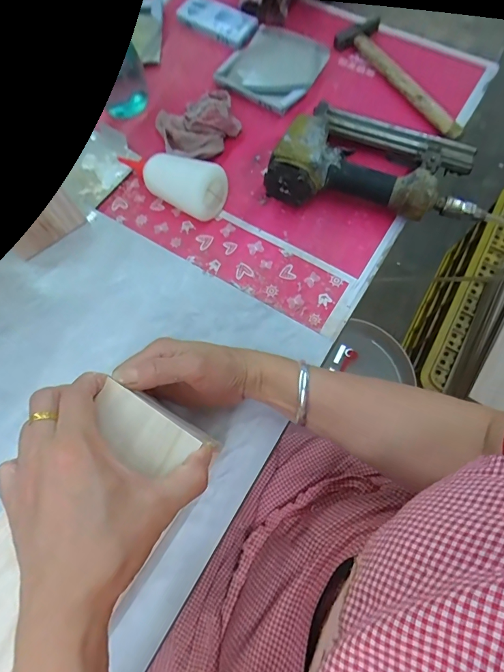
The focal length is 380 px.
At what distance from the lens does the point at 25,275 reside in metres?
0.46

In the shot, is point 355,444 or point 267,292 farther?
point 267,292

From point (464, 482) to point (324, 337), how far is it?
0.23 m

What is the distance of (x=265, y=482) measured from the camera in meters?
0.45

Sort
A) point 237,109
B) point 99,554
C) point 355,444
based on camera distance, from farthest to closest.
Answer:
point 237,109, point 355,444, point 99,554

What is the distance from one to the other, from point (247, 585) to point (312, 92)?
0.64 meters

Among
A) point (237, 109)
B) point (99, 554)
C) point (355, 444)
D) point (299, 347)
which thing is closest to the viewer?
point (99, 554)

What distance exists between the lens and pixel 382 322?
1185 millimetres

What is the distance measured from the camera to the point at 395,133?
1.603ft

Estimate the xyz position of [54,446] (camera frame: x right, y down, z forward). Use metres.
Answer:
(-0.117, 0.066, 0.229)

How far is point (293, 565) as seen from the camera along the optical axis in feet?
1.22

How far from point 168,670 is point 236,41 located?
2.714ft

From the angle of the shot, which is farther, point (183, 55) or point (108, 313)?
point (183, 55)

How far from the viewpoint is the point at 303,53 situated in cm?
55.6

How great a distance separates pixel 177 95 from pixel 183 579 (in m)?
0.62

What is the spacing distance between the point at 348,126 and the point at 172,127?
0.765 ft

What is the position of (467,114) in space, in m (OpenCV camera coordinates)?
(0.352, -0.362, 0.623)

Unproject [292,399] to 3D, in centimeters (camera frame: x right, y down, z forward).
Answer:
(3.6, 5.7, 34.1)

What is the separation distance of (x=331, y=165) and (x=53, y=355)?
0.39 meters

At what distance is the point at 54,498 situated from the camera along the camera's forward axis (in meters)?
0.21

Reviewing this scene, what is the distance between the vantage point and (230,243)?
1.559 feet

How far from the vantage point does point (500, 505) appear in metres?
0.18

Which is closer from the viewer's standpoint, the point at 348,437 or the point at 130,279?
the point at 348,437
